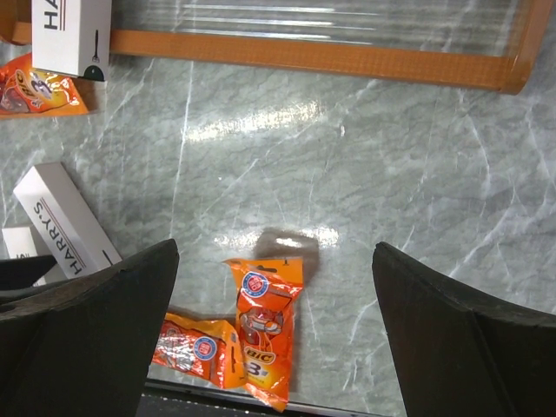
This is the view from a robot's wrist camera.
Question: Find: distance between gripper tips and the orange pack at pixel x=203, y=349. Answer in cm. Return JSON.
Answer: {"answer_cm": 26.5}

